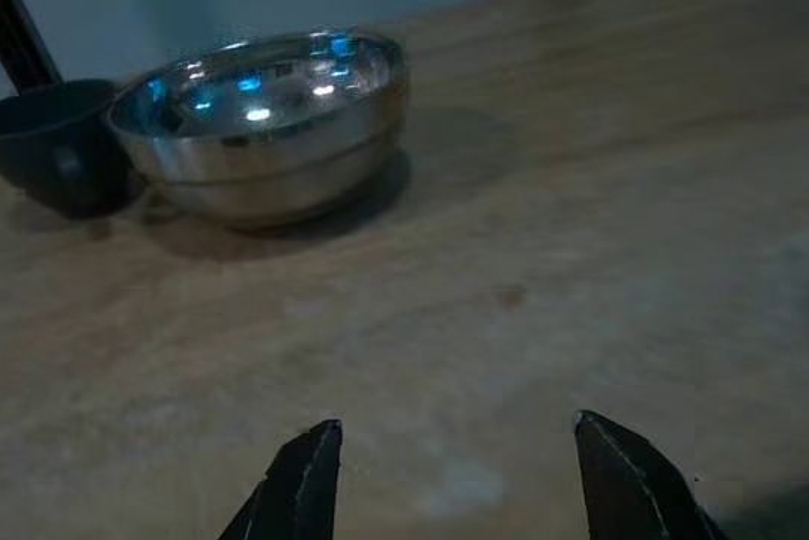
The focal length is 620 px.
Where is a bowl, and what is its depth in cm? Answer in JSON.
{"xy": [280, 151], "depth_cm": 28.5}
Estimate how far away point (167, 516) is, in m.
0.204
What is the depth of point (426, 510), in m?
0.196
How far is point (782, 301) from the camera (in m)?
0.240
